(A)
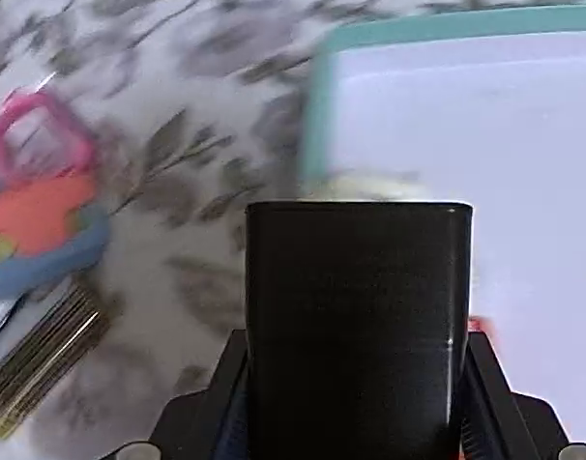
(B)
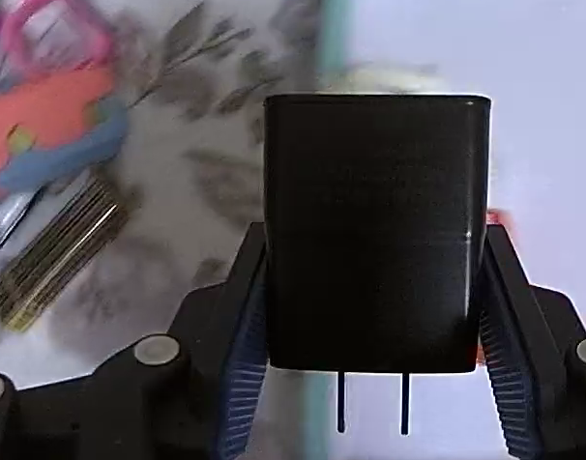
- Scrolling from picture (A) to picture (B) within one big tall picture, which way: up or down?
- down
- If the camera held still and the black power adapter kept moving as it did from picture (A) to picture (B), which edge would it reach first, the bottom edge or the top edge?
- the top edge
